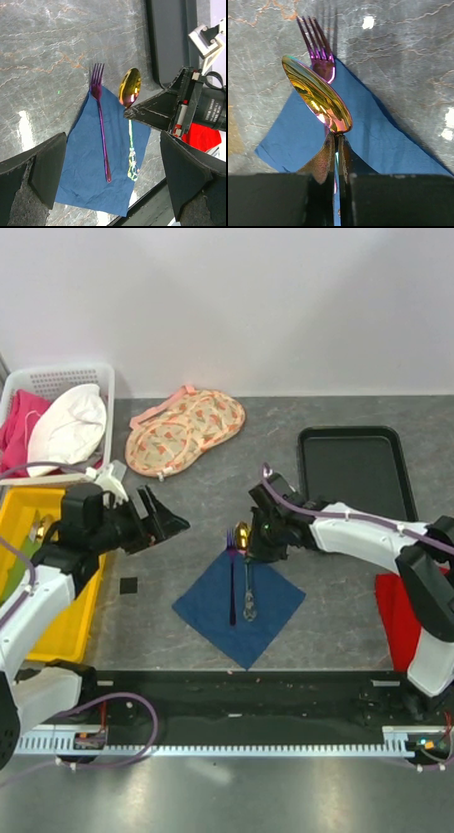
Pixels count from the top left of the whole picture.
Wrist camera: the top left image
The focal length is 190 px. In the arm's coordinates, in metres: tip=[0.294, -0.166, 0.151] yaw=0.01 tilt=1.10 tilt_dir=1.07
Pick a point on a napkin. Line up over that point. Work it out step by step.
Napkin: pixel (89, 170)
Going straight down, the gripper lands at: (41, 128)
Error right in the image ≈ 0.081 m
Error up in the image ≈ -0.075 m
Image right, in the arm's axes = (cos(yaw), sin(yaw)) = (cos(0.01), sin(0.01)) = (1.000, 0.010)
Image up, in the arm's axes = (-sin(yaw), cos(yaw)) = (-0.010, 1.000)
Move = error right × image right + error up × image up = 0.081 × (1.000, 0.010) + (-0.075) × (-0.010, 1.000) = (0.082, -0.074) m
Target = tip + move = (0.294, -0.166) + (0.082, -0.074) = (0.376, -0.240) m
Length of the move = √(0.082² + (-0.074)²) = 0.110 m
Lined up before moving (within 0.02 m)? 0.110 ≥ 0.02, so no
